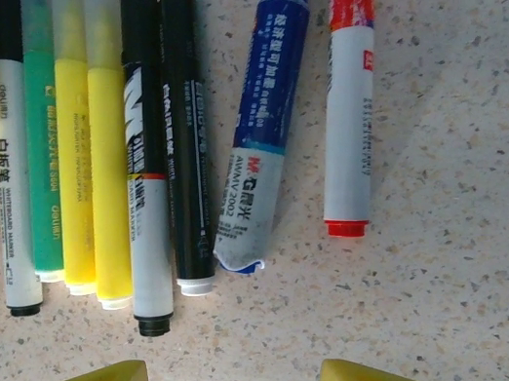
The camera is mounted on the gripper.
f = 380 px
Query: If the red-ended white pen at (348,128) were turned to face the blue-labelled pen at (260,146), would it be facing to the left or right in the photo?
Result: left
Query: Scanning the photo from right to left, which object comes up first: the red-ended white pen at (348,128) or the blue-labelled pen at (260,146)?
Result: the red-ended white pen
